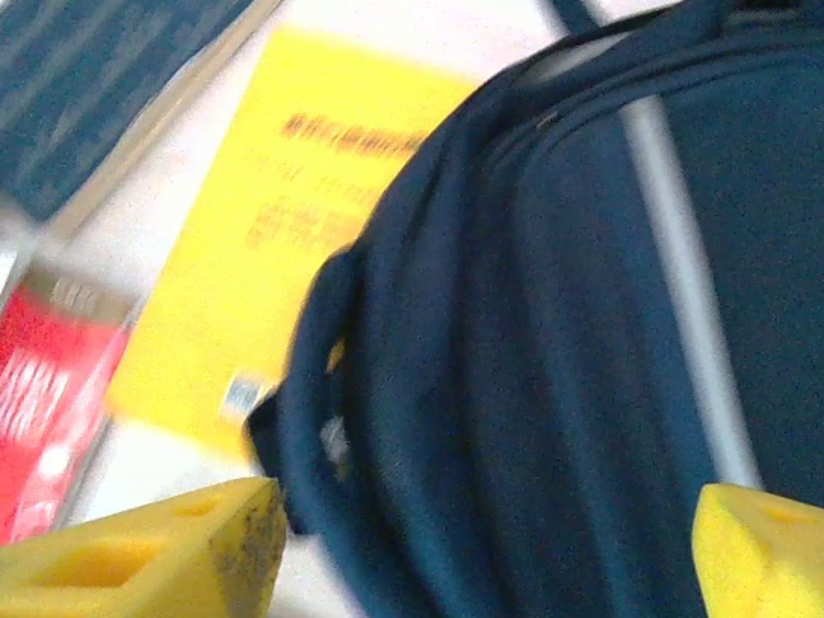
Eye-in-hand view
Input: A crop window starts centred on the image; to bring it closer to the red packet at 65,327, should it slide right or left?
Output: left
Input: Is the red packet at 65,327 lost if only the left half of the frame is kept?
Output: no
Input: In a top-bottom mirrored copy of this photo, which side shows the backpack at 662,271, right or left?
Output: right
